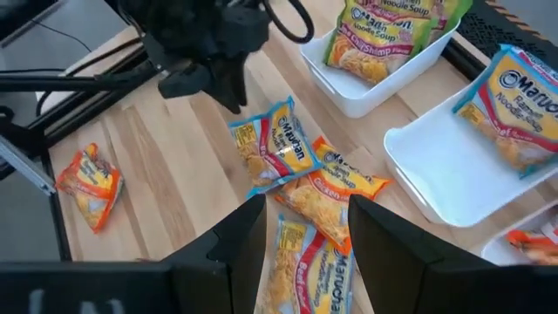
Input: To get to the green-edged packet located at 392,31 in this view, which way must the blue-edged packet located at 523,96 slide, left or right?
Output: left
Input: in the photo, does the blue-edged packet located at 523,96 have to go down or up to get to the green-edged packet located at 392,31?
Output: up
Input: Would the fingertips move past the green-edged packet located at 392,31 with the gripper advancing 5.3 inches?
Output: no
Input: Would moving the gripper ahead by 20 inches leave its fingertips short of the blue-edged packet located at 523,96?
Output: no
